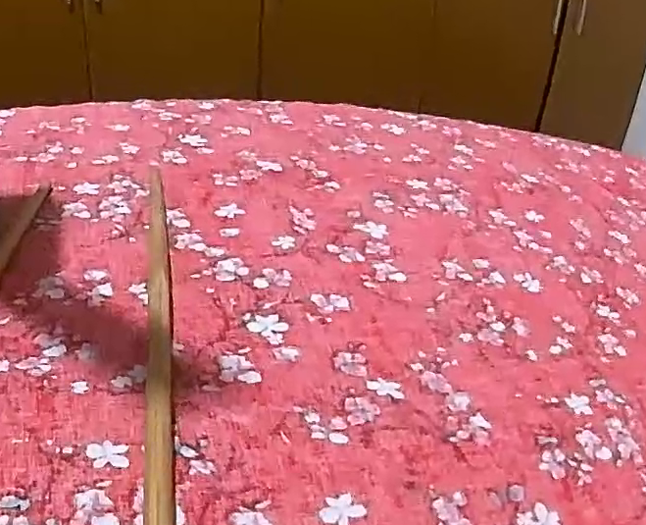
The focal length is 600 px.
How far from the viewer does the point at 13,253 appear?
191mm

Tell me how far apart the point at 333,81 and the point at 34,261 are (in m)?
1.297

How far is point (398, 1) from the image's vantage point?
4.333 ft

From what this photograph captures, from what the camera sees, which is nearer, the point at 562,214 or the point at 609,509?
the point at 609,509

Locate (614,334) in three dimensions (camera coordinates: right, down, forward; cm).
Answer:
(11.5, 2.1, 21.7)

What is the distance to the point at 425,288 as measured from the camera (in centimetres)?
21.2

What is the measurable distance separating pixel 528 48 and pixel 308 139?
1.398 meters

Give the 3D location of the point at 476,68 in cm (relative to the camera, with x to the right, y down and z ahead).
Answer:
(41.2, -50.4, 147.3)

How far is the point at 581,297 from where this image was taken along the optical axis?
0.761 feet

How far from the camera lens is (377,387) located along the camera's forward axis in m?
0.169

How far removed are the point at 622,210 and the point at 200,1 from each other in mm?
1104

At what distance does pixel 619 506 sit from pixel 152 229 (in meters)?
0.179

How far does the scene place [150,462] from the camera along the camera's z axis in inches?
5.15

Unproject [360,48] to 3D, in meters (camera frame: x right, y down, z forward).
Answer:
(0.110, -0.503, 1.370)

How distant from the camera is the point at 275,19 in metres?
1.272

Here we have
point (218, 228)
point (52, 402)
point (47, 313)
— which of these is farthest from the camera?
point (218, 228)

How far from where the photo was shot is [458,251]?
0.778 feet

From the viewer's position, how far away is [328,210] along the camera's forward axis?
9.55 inches

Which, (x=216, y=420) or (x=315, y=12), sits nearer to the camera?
(x=216, y=420)

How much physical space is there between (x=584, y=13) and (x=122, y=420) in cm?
168.2

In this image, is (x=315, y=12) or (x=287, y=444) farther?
(x=315, y=12)

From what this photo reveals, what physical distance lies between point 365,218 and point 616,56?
1668 mm

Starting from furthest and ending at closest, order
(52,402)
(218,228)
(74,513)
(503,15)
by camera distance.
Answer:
(503,15)
(218,228)
(52,402)
(74,513)
